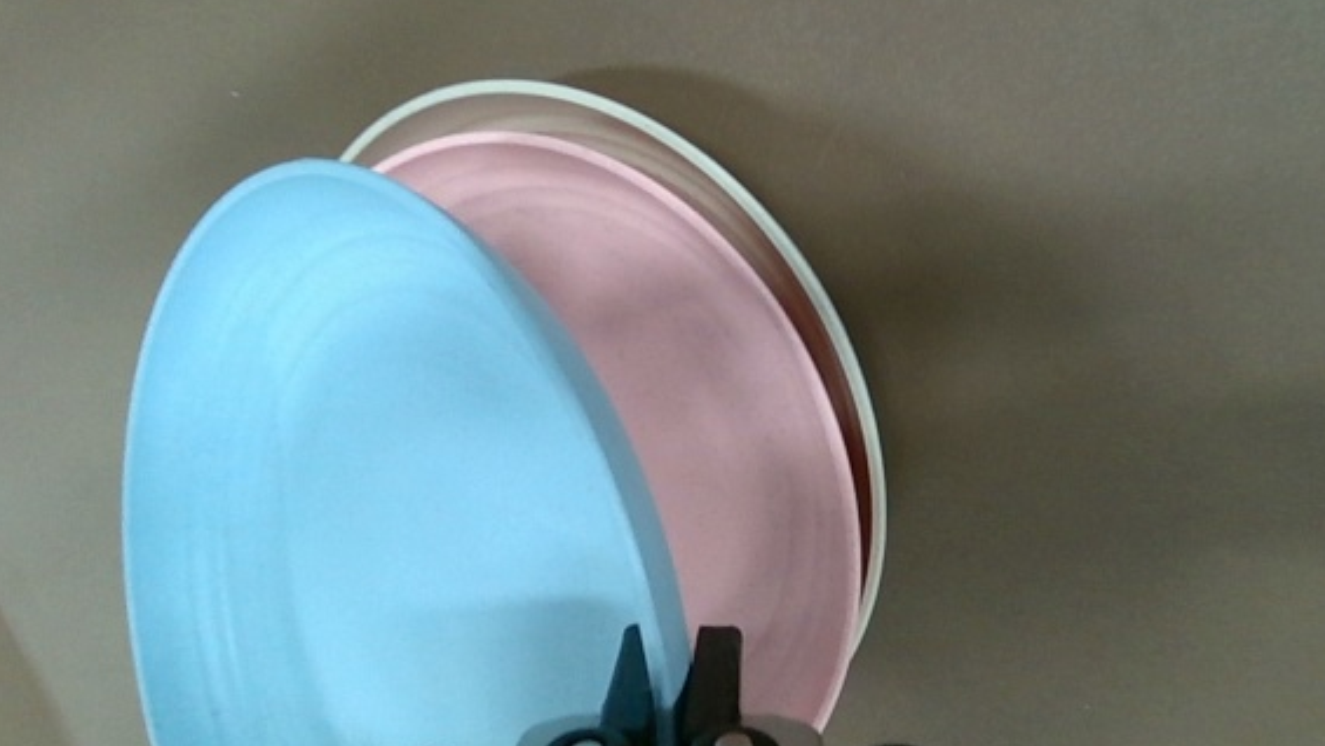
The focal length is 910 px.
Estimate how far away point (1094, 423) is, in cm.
19.6
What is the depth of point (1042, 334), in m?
0.196
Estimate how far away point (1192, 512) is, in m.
0.192
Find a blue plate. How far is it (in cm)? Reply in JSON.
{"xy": [390, 524], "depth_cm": 21.6}
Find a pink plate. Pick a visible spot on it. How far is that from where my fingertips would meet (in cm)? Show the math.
Where the fingertips would meet: at (682, 676), depth ≈ 16.4 cm
Pink plate: at (702, 364), depth ≈ 21.7 cm
Forward = object depth − fingertip depth = 21.7 − 16.4 = 5.3 cm
Right of the fingertips ≈ 0.1 cm
Down from the fingertips ≈ -5.5 cm
Straight-line distance = √(forward² + right² + down²) = √(5.3² + 0.1² + (-5.5)²) = 7.6 cm
